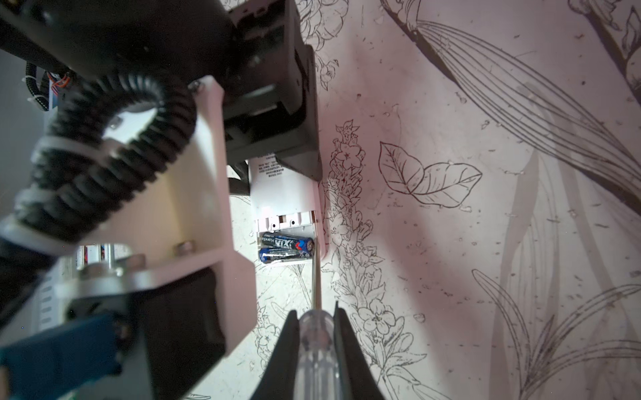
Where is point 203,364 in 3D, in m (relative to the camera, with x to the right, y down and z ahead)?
(-0.033, 0.047, 0.066)

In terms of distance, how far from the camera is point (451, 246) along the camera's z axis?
0.14 metres

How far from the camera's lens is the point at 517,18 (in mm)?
147

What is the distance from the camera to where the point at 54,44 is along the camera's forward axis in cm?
6.5

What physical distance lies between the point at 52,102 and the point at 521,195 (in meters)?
0.54

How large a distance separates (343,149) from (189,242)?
0.13 m

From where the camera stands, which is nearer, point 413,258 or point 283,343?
point 283,343

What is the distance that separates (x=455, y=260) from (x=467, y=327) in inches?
1.44

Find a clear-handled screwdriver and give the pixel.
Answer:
(317, 349)

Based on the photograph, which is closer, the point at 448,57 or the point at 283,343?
the point at 283,343

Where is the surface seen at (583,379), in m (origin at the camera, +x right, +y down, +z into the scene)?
(0.138, 0.089, 0.116)

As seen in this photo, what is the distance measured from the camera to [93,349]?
0.05m

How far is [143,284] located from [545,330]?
0.616 feet

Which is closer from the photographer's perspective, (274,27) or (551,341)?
(274,27)

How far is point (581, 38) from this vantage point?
0.443 feet

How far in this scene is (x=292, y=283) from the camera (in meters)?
0.17

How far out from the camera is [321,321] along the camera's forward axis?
3.33 inches

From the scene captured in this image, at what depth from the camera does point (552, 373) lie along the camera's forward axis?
0.395 feet
